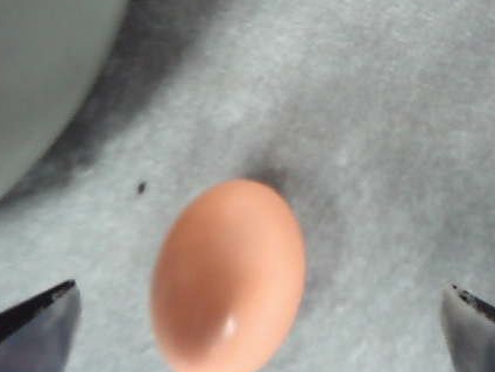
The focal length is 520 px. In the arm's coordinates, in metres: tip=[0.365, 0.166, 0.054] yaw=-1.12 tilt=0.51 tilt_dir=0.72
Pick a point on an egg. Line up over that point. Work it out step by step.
Egg: at (228, 283)
Spot straight below the gripper: (273, 294)
Offset right in the image ~ -0.011 m
Offset up in the image ~ 0.002 m
Image right, in the arm's axes = (cos(yaw), sin(yaw)) = (cos(-1.12), sin(-1.12)) = (0.436, -0.900)
Image up, in the arm's axes = (-sin(yaw), cos(yaw)) = (0.900, 0.436)
Move = offset right * image right + offset up * image up = -0.011 * (0.436, -0.900) + 0.002 * (0.900, 0.436) = (-0.003, 0.011) m
Target = tip + move = (0.365, 0.166) + (-0.003, 0.011) = (0.362, 0.177) m
Distance to move = sqrt((-0.003)**2 + 0.011**2) = 0.011 m
Lined up to begin with (within 0.02 m)? 0.011 < 0.02, so yes
